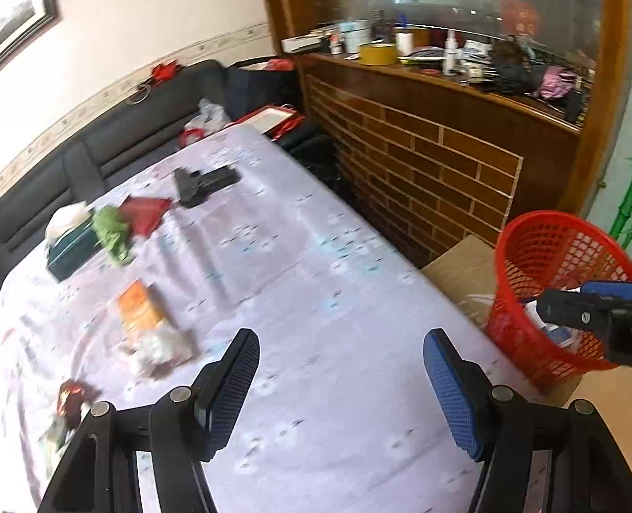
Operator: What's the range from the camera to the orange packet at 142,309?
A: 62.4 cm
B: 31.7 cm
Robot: B
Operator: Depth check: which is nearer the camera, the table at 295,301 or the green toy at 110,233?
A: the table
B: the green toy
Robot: A
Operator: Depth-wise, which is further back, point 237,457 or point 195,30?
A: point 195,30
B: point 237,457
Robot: A
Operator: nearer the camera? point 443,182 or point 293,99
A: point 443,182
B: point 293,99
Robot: A
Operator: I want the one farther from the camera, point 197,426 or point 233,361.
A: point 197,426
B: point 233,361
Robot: B
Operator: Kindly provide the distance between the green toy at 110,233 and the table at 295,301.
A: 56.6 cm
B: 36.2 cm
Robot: B
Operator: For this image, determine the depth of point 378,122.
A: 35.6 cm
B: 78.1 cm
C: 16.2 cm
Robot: B
